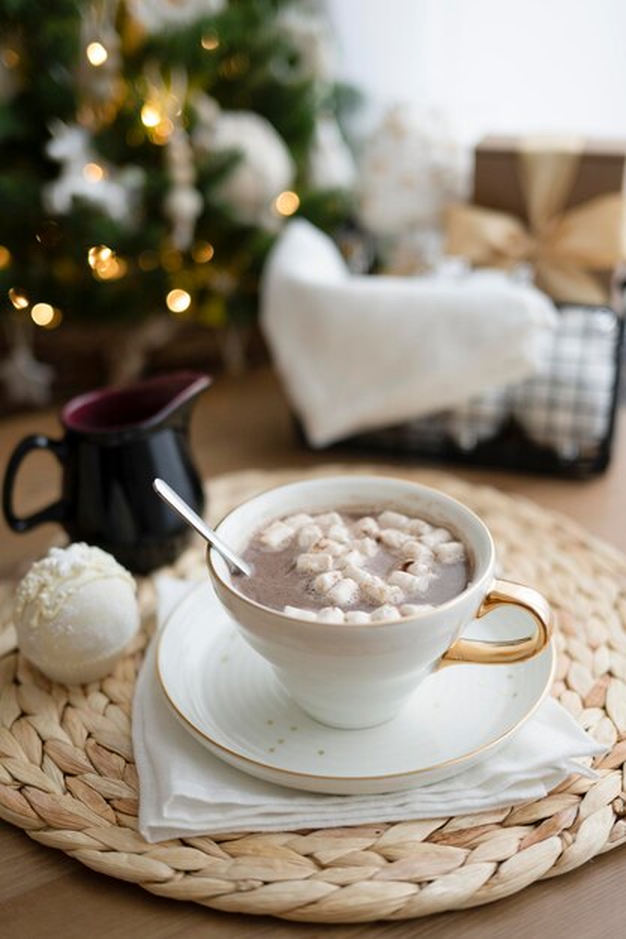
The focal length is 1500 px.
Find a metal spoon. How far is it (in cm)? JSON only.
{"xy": [200, 525], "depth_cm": 57.3}
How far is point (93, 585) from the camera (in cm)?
62.0
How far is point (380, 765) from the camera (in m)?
0.56
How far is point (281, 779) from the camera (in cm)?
55.6
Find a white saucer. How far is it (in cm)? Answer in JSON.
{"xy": [316, 749], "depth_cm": 57.1}
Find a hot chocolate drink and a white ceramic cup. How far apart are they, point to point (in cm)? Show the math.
Hot chocolate drink: at (355, 566), depth ≈ 56.4 cm
White ceramic cup: at (388, 647), depth ≈ 53.4 cm
Gap in the image plane ≈ 2.9 cm
Depth gap = 56.4 − 53.4 = 3.0 cm
Distance = √(gap in the image plane² + depth gap²) = √(2.9² + 3.0²) = 4.2 cm
